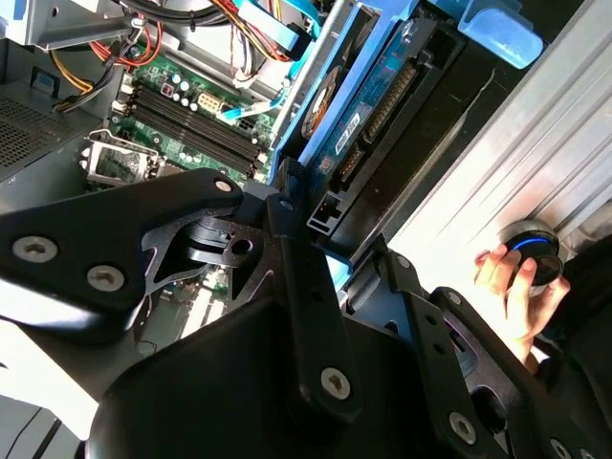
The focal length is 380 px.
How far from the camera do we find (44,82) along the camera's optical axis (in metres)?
0.375

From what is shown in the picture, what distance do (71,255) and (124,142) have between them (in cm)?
36.1

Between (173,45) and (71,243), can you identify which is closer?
(71,243)

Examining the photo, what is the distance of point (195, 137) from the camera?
38.4cm

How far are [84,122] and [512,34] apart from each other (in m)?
0.396

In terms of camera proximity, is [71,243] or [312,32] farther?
[312,32]

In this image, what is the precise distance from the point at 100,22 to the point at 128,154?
0.142m

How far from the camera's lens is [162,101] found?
36.5 cm

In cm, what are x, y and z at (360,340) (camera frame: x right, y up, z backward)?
(1.3, -2.6, -8.6)

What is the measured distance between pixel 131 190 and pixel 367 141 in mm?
67

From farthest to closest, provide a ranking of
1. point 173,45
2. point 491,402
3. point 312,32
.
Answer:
1. point 173,45
2. point 312,32
3. point 491,402

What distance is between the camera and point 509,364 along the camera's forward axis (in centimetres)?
9.8

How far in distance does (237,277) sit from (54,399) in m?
0.061

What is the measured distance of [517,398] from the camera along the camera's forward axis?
0.090m

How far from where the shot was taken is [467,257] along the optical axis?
476 millimetres

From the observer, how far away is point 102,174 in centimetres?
40.4

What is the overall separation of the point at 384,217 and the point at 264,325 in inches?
2.42

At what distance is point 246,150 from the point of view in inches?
15.32

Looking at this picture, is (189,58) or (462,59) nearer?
(462,59)

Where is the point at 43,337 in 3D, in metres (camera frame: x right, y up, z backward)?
(-0.044, -0.018, -0.063)

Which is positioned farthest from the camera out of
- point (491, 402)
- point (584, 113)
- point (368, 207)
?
point (584, 113)

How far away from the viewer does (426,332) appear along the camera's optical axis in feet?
0.298

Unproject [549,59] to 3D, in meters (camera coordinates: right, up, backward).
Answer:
(0.230, 0.158, -0.352)
